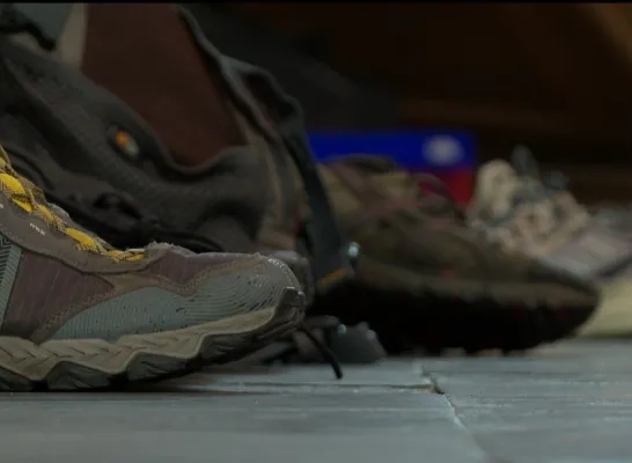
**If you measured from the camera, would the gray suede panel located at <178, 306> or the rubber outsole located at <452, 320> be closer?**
The gray suede panel.

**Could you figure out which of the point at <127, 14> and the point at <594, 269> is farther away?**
The point at <594, 269>.

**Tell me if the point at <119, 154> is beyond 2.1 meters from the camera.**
No.

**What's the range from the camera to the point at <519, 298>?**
1.175 meters.

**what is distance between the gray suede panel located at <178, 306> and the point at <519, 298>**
0.404 meters.

